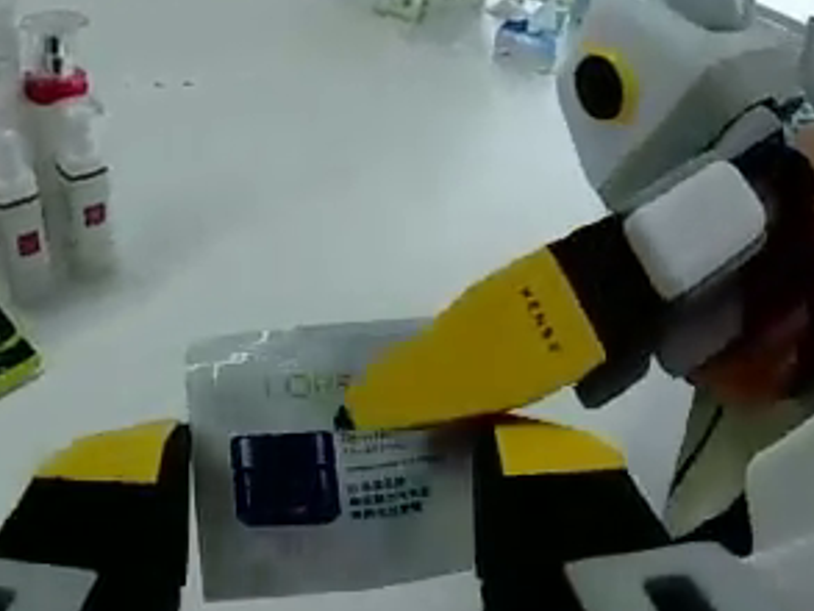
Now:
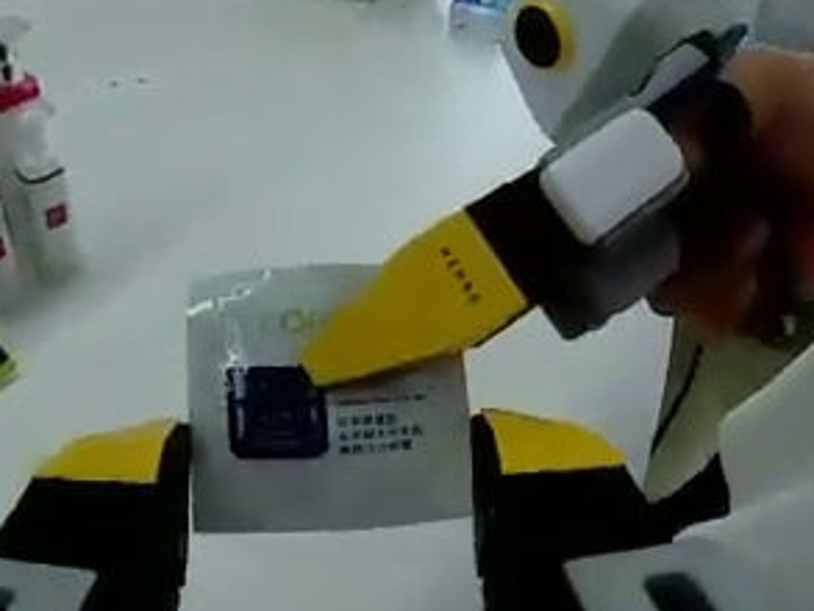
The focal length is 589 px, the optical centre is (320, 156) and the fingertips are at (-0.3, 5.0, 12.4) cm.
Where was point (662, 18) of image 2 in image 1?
[729, 80]
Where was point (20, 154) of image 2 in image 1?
[64, 150]
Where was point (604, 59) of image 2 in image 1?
[668, 116]
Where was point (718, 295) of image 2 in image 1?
[760, 367]
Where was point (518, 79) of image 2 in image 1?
[569, 121]
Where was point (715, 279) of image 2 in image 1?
[756, 342]
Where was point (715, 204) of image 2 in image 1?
[773, 274]
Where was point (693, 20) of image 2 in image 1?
[758, 85]
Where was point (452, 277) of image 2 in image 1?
[532, 320]
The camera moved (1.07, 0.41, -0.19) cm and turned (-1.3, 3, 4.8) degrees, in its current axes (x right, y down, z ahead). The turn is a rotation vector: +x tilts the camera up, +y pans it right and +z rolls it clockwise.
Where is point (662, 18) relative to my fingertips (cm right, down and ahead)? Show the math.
Same point in image 1: (729, 80)
Lens distortion: too large to triangulate
Estimated depth ≈ 15.1 cm
Right of the camera ≈ 10.2 cm
Down from the camera ≈ -4.2 cm
From the fingertips = (right, down, depth) − fingertips = (10.2, -4.2, 15.1) − (-0.3, 5.0, 12.4) = (10.5, -9.2, 2.7) cm
Between the fingers? no
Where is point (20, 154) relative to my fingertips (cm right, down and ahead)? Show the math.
Same point in image 1: (64, 150)
Lens distortion: too large to triangulate
Estimated depth ≈ 31.5 cm
Right of the camera ≈ -17.7 cm
Down from the camera ≈ -0.2 cm
From the fingertips = (right, down, depth) − fingertips = (-17.7, -0.2, 31.5) − (-0.3, 5.0, 12.4) = (-17.4, -5.2, 19.1) cm
Between the fingers? no
